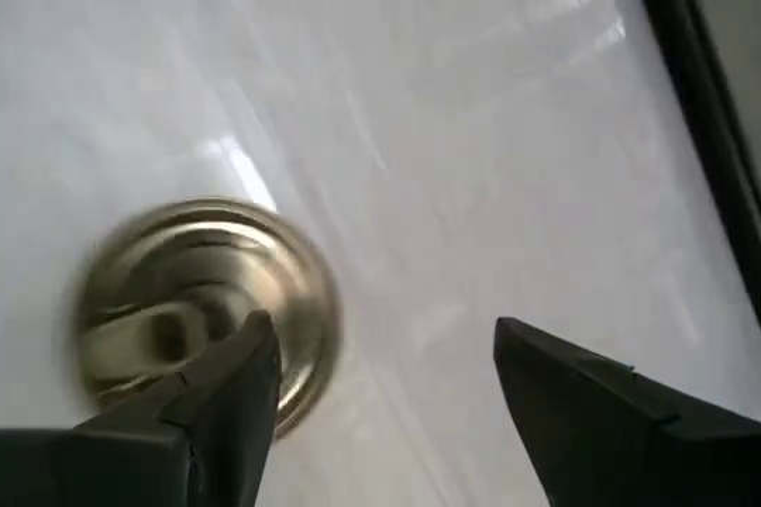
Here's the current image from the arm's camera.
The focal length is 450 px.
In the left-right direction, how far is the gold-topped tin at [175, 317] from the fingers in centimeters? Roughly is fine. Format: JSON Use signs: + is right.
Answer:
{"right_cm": -8}
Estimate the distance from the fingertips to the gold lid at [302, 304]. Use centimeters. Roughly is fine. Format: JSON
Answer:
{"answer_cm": 10}
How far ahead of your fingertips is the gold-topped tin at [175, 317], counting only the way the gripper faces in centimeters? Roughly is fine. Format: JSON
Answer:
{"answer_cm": 7}
